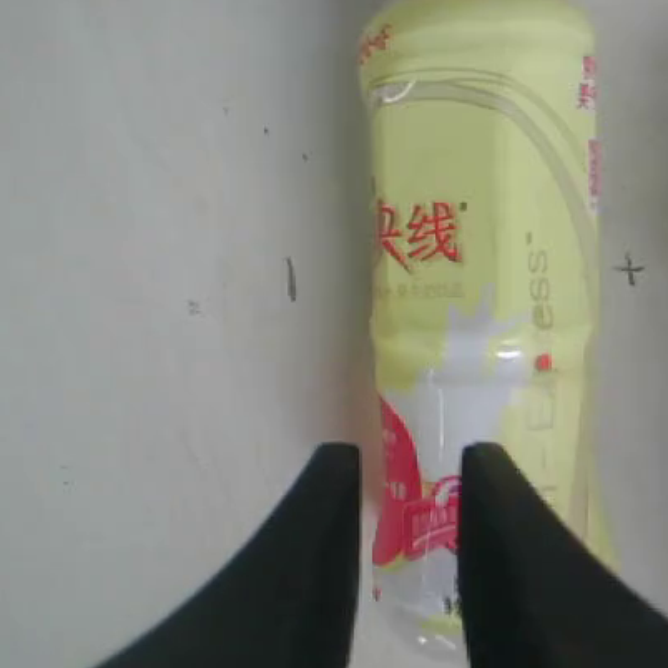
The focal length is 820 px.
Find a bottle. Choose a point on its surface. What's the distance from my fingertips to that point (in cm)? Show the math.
Where the fingertips would meet: at (417, 507), depth ≈ 12.0 cm
Bottle: at (486, 241), depth ≈ 20.1 cm
Ahead = object depth − fingertip depth = 20.1 − 12.0 = 8.1 cm
Right of the fingertips ≈ 1.8 cm
Down from the fingertips ≈ -4.2 cm
Straight-line distance = √(ahead² + right² + down²) = √(8.1² + 1.8² + (-4.2)²) = 9.3 cm
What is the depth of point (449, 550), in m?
0.20
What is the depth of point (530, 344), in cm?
20.4
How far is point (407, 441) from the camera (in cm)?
20.8
